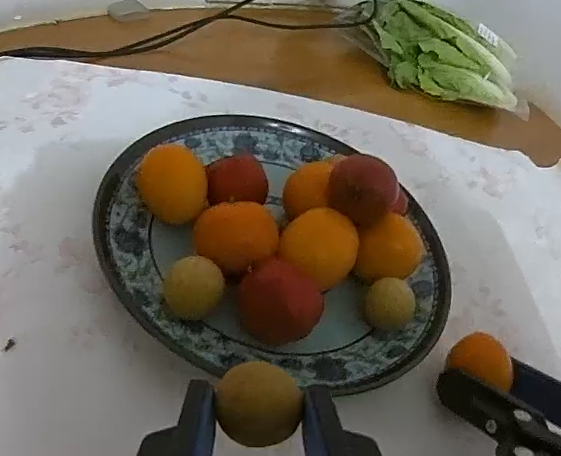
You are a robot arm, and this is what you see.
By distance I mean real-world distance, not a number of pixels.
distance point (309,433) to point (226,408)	2.2 centimeters
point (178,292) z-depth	16.6 centimeters
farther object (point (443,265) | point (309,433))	point (443,265)
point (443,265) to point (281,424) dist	14.8 centimeters
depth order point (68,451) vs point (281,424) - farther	point (68,451)
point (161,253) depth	19.8 centimeters
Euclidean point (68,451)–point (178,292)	7.2 centimeters
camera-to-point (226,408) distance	10.8 centimeters
